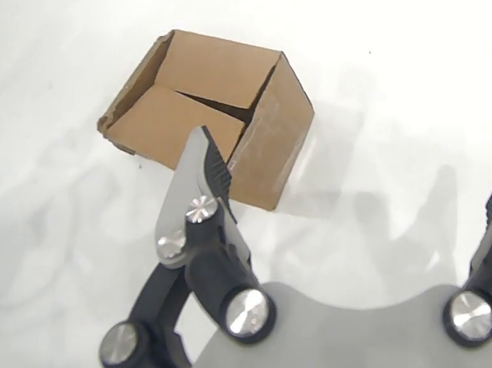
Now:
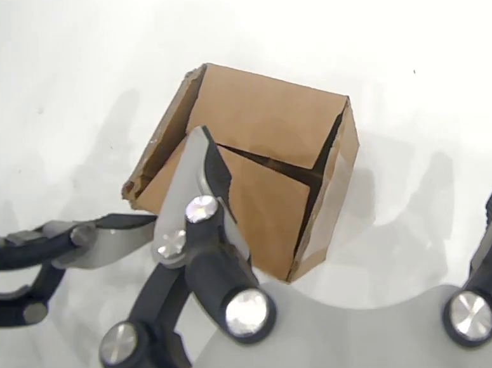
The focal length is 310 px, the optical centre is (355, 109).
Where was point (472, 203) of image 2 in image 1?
[408, 163]
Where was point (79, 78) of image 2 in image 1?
[85, 60]
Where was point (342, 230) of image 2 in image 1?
[291, 184]
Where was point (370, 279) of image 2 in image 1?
[311, 226]
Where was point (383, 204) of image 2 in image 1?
[329, 163]
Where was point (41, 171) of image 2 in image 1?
[45, 136]
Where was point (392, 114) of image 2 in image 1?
[345, 88]
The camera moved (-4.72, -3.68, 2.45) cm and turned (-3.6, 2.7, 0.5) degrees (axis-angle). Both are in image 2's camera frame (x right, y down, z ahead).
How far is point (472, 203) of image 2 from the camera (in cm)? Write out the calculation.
Match in image 1: (408, 163)
Lens distortion: small
Without the rotation = (408, 163) rotated by (3.6, -2.7, -0.5) degrees = (393, 142)
Disparity in x = 393 - 472 = -79 px
Pixels from centre = 393 - 355 = 38 px
Depth = (focal length × move right - pixels from centre × move ahead) / disparity = (310 × (-4.72) - 38 × 2.45) / (-79) = (-1463.2 - 93.1) / (-79) = -1556.3 / (-79) = 19.7 cm
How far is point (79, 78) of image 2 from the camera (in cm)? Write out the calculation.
Match in image 1: (85, 60)
Lens distortion: too large to triangulate
Depth ≈ 24.5 cm
